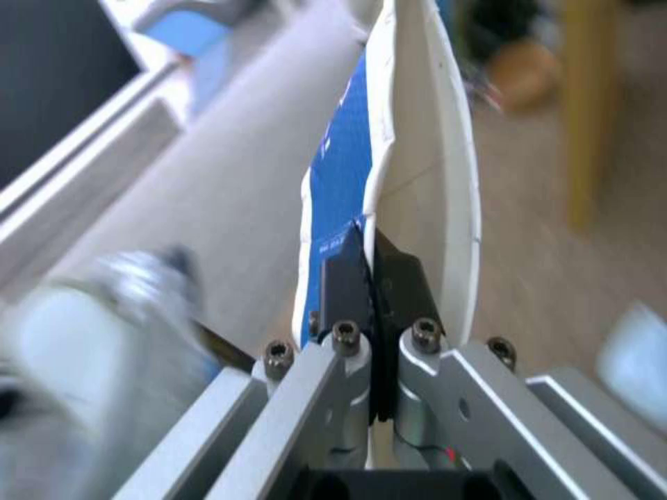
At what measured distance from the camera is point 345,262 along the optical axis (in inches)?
4.31

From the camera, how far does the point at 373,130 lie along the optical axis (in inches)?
5.00

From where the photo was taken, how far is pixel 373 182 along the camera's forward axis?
120mm

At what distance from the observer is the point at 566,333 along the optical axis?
23.4cm

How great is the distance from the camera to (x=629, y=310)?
225mm

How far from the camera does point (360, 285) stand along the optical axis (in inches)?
4.04

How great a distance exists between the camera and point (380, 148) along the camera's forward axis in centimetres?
12.1

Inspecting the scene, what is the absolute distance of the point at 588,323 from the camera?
0.231 meters

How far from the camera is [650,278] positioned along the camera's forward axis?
0.227m
